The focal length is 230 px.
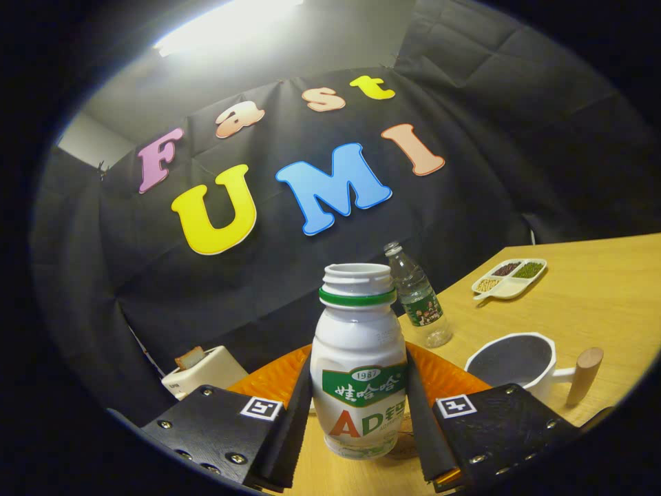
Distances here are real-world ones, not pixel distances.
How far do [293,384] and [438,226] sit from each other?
86.2 centimetres

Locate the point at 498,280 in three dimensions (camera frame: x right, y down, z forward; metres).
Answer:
(0.397, 0.087, 0.424)

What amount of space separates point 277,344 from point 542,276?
0.774 meters

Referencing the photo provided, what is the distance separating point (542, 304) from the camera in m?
0.243

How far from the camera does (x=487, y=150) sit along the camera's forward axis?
0.800 meters

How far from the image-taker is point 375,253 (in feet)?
2.499

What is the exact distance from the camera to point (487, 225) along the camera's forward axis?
82.1 cm

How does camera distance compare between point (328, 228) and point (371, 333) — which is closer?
point (371, 333)

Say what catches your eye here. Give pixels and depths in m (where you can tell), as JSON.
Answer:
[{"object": "white cup", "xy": [541, 388]}, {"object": "white divided dish", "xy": [509, 277], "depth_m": 0.390}, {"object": "white toaster", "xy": [204, 372], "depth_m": 0.314}, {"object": "clear plastic water bottle", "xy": [418, 300]}, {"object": "wooden peg handle", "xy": [584, 375]}, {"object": "round orange coaster", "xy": [405, 445]}]

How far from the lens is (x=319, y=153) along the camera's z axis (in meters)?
0.824

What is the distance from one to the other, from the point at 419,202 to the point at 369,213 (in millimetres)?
222

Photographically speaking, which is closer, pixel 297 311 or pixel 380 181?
pixel 297 311

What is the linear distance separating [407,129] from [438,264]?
0.729 metres

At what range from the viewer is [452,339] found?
311 millimetres

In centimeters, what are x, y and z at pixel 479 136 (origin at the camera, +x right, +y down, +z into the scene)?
(70.1, -64.9, 80.1)

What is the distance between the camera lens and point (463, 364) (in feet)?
0.761

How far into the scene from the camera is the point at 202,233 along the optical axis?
0.713 metres
